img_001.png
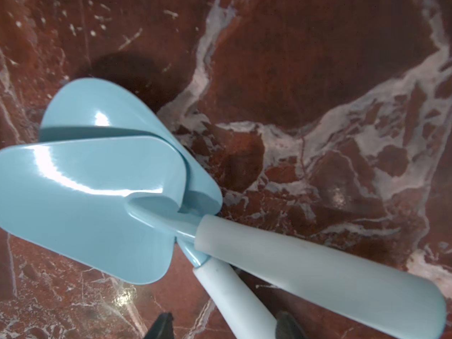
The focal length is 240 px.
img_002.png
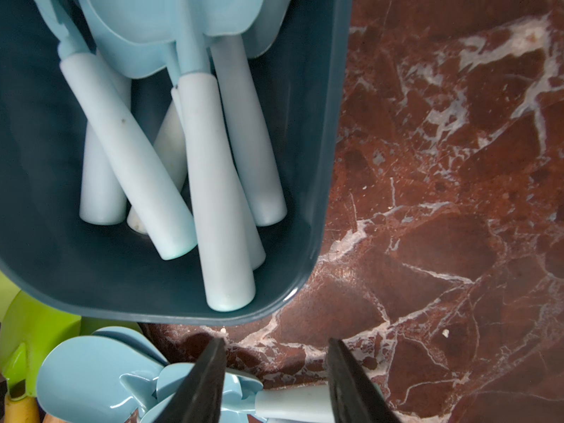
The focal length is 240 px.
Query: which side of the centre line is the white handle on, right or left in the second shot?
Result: left
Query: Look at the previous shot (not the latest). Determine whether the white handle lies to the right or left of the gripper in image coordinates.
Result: right
